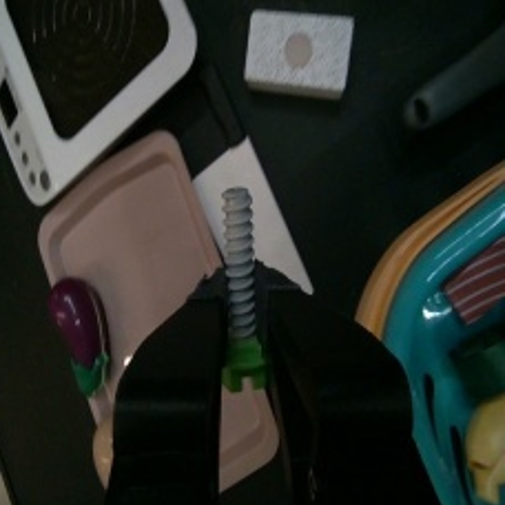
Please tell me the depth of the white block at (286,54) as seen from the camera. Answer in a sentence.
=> In camera coordinates, the white block at (286,54) has a depth of 244 mm.
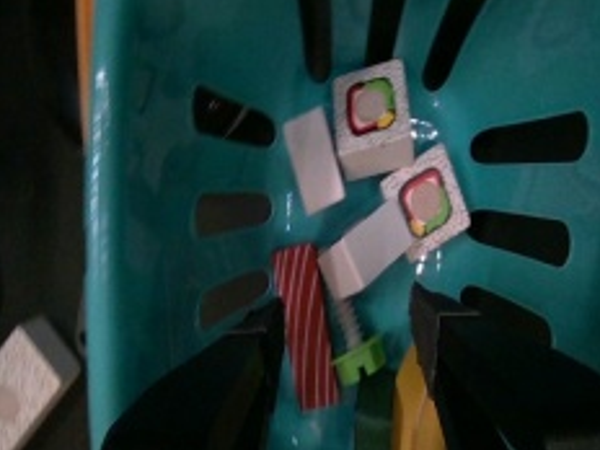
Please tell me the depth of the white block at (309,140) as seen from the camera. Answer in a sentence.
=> In camera coordinates, the white block at (309,140) has a depth of 218 mm.
